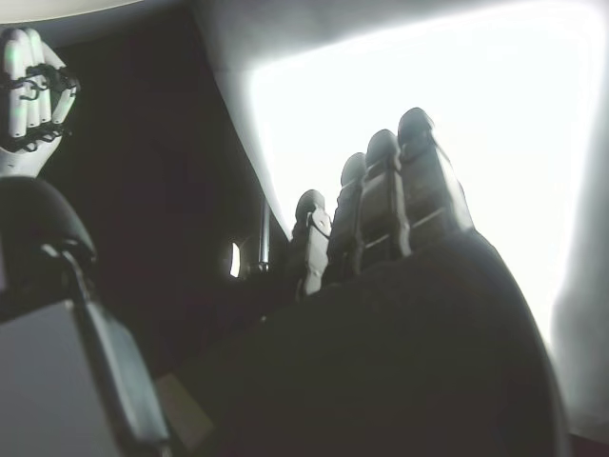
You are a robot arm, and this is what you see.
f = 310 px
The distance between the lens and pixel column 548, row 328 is 0.465 metres.
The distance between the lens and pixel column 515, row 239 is 0.426 metres.
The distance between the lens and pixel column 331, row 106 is 0.509 metres.
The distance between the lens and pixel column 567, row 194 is 0.360 metres.
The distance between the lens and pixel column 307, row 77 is 0.511 metres.
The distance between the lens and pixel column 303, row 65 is 0.506 metres.
